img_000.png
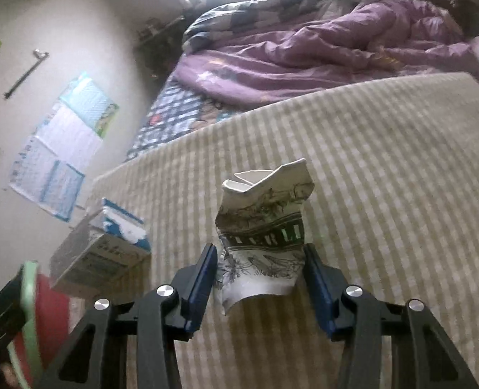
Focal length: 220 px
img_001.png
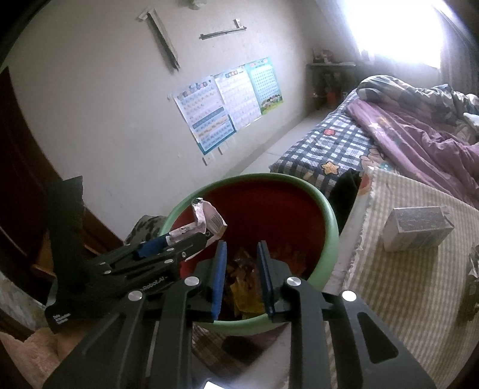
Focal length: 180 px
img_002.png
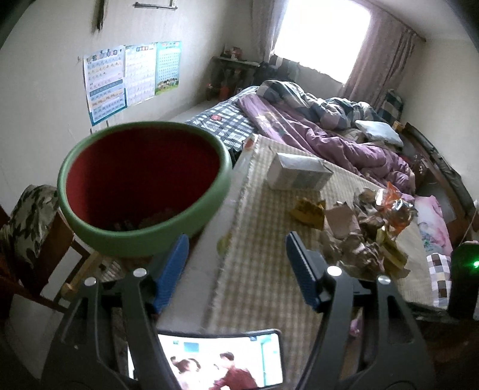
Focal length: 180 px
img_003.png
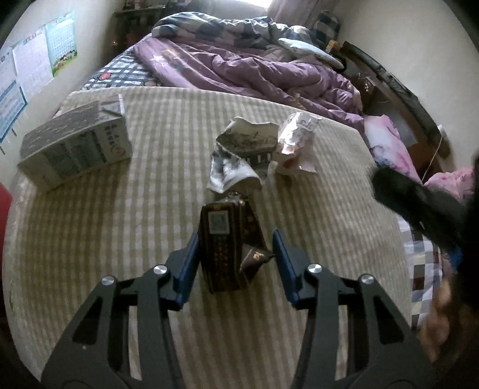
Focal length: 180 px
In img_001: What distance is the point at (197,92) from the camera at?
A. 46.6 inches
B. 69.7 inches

A.

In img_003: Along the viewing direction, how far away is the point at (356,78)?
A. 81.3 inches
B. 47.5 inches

B.

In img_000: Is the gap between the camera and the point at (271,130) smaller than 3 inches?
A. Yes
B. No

B.

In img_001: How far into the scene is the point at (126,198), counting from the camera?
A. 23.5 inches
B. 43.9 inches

B.

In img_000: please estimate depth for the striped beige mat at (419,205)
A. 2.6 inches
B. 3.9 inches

B.

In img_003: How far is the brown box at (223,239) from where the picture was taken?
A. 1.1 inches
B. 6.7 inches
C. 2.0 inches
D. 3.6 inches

D.

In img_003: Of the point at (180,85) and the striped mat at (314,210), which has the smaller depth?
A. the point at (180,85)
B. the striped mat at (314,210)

B.

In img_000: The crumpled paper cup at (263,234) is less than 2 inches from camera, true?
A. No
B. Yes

A.

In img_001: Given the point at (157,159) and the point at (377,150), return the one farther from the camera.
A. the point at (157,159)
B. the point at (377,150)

A.

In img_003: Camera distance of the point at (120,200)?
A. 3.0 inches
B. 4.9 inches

B.

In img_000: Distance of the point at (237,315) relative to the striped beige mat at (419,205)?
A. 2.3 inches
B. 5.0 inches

B.

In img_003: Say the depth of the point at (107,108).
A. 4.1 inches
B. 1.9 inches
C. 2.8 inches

A.

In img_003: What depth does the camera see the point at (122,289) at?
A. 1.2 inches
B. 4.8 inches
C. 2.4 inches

C.

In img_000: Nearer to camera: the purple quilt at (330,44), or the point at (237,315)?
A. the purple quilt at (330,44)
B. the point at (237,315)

B.

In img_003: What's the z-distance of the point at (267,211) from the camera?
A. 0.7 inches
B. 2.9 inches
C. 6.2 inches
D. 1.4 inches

C.

